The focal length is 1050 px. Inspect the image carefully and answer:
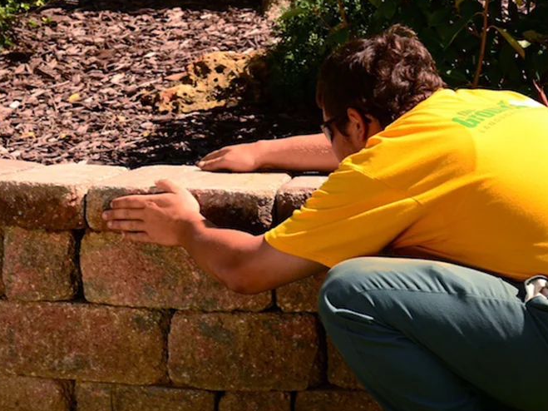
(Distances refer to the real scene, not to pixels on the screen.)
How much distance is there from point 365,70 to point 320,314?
68cm

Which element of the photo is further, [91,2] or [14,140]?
[91,2]

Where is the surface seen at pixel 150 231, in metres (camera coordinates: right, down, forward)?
(-0.38, 0.08, 3.27)

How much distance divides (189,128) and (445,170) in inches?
94.9

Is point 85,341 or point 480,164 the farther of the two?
point 85,341

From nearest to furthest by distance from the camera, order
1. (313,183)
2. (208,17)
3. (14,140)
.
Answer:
(313,183) → (14,140) → (208,17)

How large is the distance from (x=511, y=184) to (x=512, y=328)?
360 millimetres

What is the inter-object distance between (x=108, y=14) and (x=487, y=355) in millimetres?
4093

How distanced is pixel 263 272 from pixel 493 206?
64cm

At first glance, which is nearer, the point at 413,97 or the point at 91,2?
the point at 413,97

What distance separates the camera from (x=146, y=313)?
3481mm

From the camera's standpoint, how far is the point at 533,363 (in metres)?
2.62

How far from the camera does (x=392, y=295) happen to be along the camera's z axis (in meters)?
2.68

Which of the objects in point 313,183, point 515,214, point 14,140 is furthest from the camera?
point 14,140

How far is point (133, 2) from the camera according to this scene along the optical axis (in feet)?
20.6

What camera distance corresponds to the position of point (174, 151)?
4.66m

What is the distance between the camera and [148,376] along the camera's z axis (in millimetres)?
3526

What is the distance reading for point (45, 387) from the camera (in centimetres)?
361

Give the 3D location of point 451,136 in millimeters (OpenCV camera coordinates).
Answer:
(452, -174, 2675)

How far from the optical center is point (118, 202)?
3330 mm

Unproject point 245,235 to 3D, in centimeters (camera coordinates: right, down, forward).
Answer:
(-8, 9, 296)

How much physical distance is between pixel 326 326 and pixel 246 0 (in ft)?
12.6

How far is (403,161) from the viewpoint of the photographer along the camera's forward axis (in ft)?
8.72
